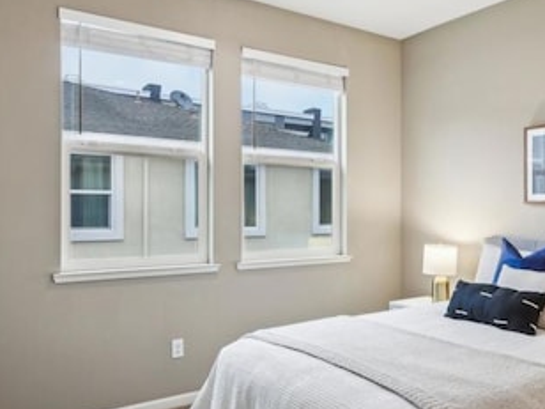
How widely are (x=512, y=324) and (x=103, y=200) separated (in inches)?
97.0

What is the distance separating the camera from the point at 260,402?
2.16m

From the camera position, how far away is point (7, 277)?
325 cm

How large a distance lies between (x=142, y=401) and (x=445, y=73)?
10.3ft

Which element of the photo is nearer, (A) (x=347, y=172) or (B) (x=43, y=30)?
(B) (x=43, y=30)

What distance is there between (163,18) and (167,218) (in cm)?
126

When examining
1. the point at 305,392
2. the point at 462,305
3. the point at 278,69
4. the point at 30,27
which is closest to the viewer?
the point at 305,392

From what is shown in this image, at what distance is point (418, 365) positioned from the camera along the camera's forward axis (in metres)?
2.01

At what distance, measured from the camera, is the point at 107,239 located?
357cm

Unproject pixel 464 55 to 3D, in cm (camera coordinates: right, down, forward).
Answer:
(145, -113, 398)

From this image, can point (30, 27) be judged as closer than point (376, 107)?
Yes

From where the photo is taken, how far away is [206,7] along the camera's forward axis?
3.78 metres

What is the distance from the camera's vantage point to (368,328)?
2616 millimetres

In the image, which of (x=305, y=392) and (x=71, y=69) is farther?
(x=71, y=69)

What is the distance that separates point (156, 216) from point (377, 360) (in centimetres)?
203

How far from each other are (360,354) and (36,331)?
197 cm

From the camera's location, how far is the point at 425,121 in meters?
4.34

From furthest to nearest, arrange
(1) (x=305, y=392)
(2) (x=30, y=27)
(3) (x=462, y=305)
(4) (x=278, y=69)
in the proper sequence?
(4) (x=278, y=69) → (2) (x=30, y=27) → (3) (x=462, y=305) → (1) (x=305, y=392)

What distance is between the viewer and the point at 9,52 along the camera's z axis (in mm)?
3259

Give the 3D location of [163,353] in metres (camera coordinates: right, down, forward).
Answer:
(-0.65, 0.93, 3.63)

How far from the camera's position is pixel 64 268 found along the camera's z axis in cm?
340

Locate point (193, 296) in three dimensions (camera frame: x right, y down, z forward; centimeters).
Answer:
(-48, 60, 372)

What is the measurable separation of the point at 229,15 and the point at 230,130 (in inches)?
30.4
